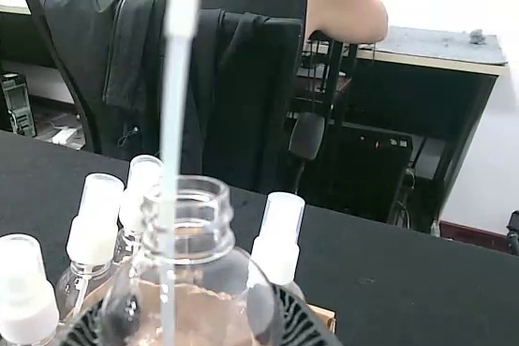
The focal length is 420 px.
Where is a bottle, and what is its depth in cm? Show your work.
Position in the image: (93, 233)
Edge pixels: (66, 244), (113, 255)
Span in the image = √((113 − 66)² + (255 − 244)²) = 48 px
Real span ≈ 2.2 cm
Depth = focal length × real span ÷ span in the image = 420 × 2.2 ÷ 48 = 19.3 cm
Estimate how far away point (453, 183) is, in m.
1.75
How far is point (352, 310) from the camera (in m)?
0.33
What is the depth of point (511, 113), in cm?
153.1
